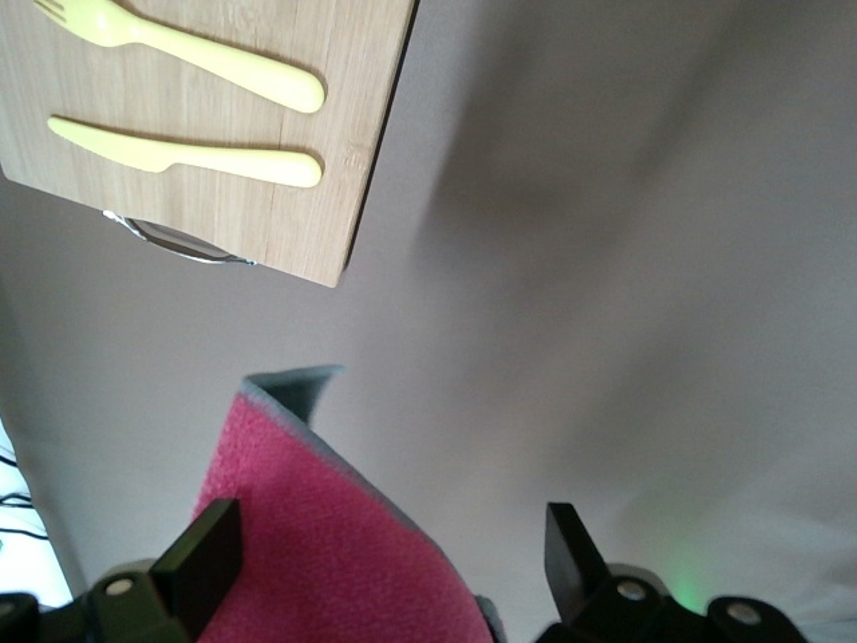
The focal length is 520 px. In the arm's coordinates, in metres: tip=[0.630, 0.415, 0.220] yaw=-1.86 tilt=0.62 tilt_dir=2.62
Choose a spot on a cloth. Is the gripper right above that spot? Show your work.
Cloth: at (336, 563)
Spot straight below the gripper: (465, 191)
Gap right in the image ≈ -0.012 m
Gap up in the image ≈ 0.010 m, ignoring height (the point only appears below the landing spot because of the viewpoint)
Image right, in the arm's axes = (cos(yaw), sin(yaw)) = (cos(-1.86), sin(-1.86)) = (-0.285, -0.958)
Image up, in the arm's axes = (-sin(yaw), cos(yaw)) = (0.958, -0.285)
Move = gap right × image right + gap up × image up = -0.012 × (-0.285, -0.958) + 0.010 × (0.958, -0.285) = (0.013, 0.009) m
Goal = tip + move = (0.630, 0.415) + (0.013, 0.009) = (0.643, 0.424) m
Length of the move = √(0.013² + 0.009²) = 0.016 m
Lined up (within 0.02 m)? 0.016 < 0.02, so yes
